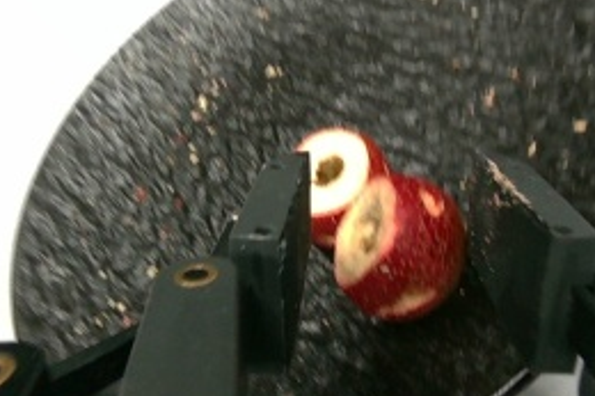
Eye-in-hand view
What would you say the width of the fruit at column 401, row 239 is? Give it in centimetres. Format: JSON
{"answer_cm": 2.4}
How much distance lies between the fruit at column 401, row 239 and the black textured plate at column 422, row 24, point to point? Give it in centimetres. Format: JSON
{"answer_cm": 10.4}
Can you tell how far the black textured plate is from the camera? Give it in centimetres. Format: JSON
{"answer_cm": 17.3}
How much distance separates the camera from the fruit at column 401, row 239? Give it in centimetres. Format: JSON
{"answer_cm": 8.9}
